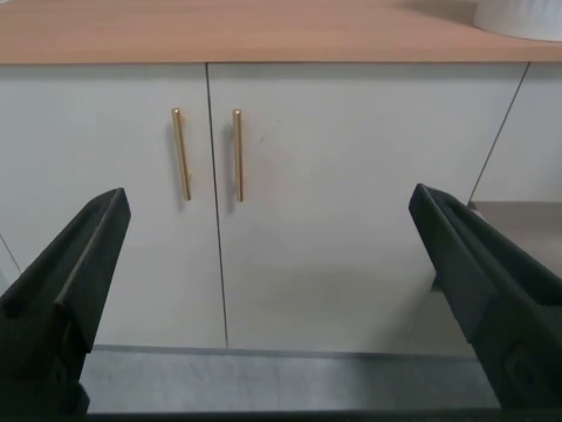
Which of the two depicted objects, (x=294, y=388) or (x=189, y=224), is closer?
(x=189, y=224)

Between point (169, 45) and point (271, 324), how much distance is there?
56.0cm

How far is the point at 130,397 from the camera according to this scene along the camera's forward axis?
0.820 m

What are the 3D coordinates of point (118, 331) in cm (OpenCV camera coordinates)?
(-34.3, 25.4, 77.1)

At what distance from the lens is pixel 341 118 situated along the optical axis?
1.641 ft

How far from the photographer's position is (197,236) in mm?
617

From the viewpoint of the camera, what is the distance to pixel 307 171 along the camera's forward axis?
0.549 meters

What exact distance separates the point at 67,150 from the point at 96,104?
0.090 meters

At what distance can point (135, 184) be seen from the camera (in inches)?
21.49

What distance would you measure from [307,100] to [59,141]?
13.45 inches

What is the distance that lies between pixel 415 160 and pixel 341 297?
30.6 cm

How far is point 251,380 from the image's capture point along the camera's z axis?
874 mm

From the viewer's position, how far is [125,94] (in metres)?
0.460

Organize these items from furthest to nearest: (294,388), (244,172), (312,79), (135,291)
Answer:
1. (294,388)
2. (135,291)
3. (244,172)
4. (312,79)

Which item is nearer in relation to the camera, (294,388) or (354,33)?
(354,33)

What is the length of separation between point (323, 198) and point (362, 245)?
12.4 centimetres

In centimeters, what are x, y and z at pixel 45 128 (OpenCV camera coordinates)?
(-31.9, -11.2, 48.3)

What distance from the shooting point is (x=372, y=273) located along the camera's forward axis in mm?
694

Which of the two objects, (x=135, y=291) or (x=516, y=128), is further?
(x=135, y=291)

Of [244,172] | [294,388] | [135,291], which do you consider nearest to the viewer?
[244,172]

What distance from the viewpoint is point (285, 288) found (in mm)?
709

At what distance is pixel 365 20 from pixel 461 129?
20.5 centimetres

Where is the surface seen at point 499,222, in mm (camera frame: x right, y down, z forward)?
(378, 19, 693)
